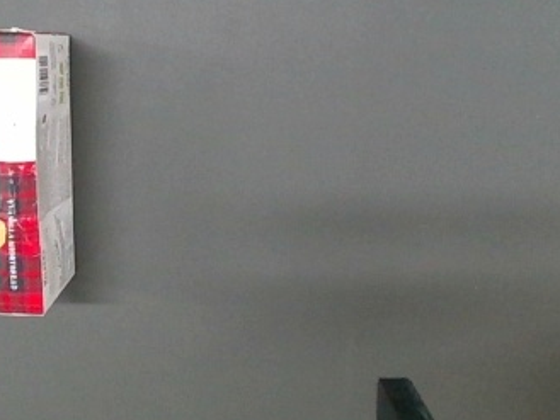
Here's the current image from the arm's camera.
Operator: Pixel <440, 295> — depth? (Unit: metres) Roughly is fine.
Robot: Depth: 0.60 metres.
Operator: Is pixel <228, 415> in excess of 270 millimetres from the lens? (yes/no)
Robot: Yes.
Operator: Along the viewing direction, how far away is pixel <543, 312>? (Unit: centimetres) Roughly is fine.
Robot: Approximately 61 centimetres.
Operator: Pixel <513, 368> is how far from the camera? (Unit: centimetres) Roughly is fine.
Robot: Depth: 62 centimetres.
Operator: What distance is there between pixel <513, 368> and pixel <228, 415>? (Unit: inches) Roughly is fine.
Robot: It's about 10 inches.
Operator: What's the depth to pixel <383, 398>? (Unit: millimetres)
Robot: It's roughly 136 millimetres from the lens.
